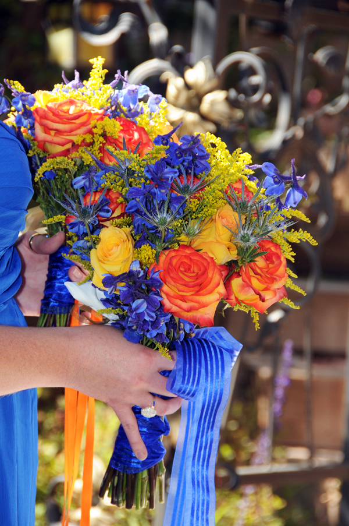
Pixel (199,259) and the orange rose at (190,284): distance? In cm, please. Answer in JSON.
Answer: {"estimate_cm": 2.5}
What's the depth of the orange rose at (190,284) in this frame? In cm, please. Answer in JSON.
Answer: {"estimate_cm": 58.9}
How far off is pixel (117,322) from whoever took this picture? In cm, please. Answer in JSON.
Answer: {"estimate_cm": 67.1}
